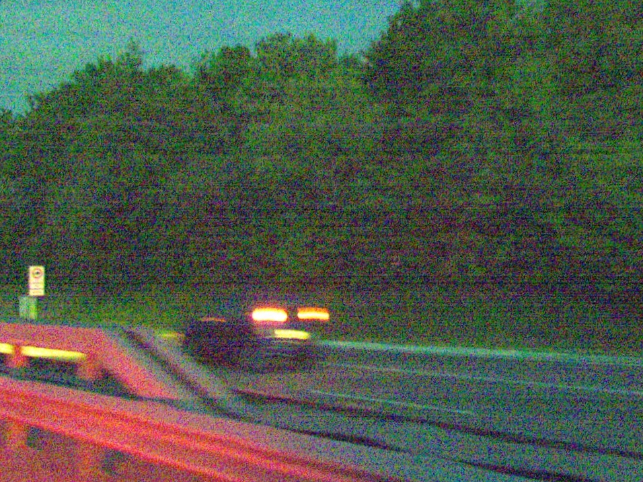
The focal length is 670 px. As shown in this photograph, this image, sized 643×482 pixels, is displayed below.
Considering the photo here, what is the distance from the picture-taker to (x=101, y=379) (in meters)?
11.7

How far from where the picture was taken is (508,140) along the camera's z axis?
21.7 metres

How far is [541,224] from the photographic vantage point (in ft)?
66.9

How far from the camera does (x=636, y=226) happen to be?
19119mm

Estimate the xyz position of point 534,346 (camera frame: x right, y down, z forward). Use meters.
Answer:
(6.29, 3.01, 19.34)

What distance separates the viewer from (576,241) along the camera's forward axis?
19612 millimetres

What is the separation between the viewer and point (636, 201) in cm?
1895

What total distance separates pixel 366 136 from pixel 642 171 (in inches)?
391

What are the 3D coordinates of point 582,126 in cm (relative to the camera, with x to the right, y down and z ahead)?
(953, -406, 2414)

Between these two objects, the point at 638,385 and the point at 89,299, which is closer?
the point at 638,385

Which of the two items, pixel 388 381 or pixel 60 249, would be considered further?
pixel 60 249

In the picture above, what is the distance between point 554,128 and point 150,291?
2223 cm

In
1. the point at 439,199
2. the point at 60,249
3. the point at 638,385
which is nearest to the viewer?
the point at 638,385

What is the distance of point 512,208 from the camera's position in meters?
21.3

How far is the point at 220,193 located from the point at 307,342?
18870 mm

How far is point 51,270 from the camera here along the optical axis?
4672cm

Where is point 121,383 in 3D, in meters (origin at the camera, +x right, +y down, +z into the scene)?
(-3.29, 2.29, 11.18)

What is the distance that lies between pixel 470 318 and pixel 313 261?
7.90 meters

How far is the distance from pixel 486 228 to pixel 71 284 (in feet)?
97.4

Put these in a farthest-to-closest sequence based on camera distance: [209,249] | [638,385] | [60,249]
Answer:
[60,249] > [209,249] > [638,385]

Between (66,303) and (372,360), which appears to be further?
(66,303)

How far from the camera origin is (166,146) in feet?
110

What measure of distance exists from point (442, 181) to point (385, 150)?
4.18 m
